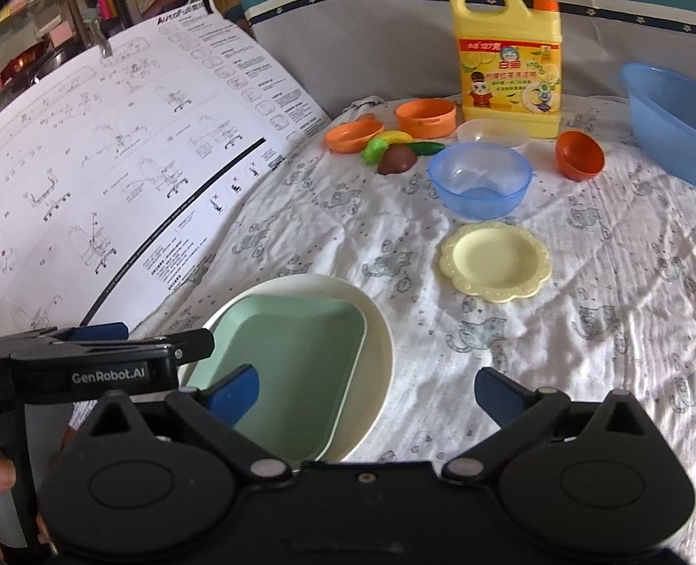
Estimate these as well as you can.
From where the camera stands, is the yellow detergent jug at (x=509, y=67) or the square pale green plate at (x=285, y=352) closer?
the square pale green plate
For the log: distance between the big instruction sheet at (x=105, y=171) and the blue bowl at (x=480, y=178)?
0.521 meters
What is the distance between the camera and the big instruction sheet at (x=105, y=171)?
0.385 meters
How much distance separates the camera from the small orange bowl at (x=579, y=155)?
0.316 meters
Determine the distance from the yellow detergent jug at (x=509, y=67) to the square pale green plate at (x=285, y=352).
0.439 meters
The blue bowl at (x=480, y=178) is how far from the camera?
0.357 meters
Checking: how far is the small orange bowl at (x=579, y=155) from the round cream plate at (x=376, y=347)?
0.341 meters
What's the range from the camera to pixel (x=621, y=267)?
0.231 meters
